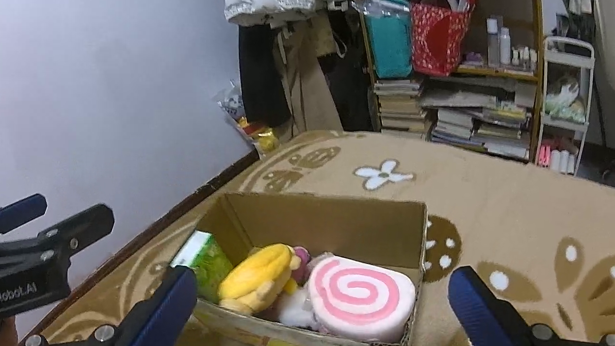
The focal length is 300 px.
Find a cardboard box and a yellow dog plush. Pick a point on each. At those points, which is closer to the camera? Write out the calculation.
Cardboard box: at (385, 233), depth ~ 31.4 cm
Yellow dog plush: at (258, 279), depth ~ 24.8 cm
Depths: 24.8 < 31.4
Closer: yellow dog plush
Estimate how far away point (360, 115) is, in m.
1.310
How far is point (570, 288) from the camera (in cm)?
25.1
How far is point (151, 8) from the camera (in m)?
0.942
